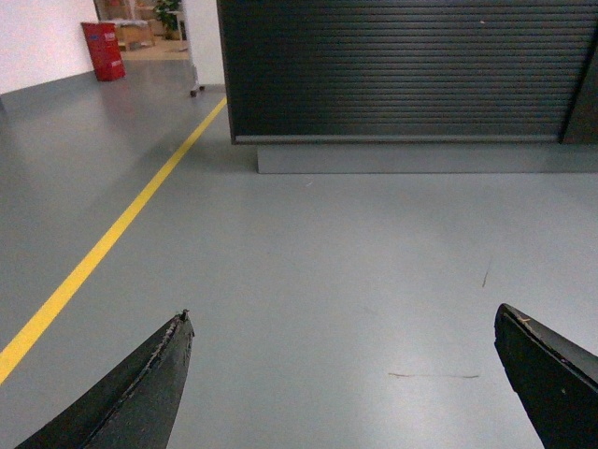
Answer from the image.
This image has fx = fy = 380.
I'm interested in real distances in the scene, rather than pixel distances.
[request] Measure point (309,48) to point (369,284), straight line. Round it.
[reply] Approximately 3 feet.
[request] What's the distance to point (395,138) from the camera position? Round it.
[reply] Close to 5 feet.
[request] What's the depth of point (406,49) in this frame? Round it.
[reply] Roughly 4 feet from the viewpoint.
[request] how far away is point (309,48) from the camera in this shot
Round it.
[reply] Around 4 feet.
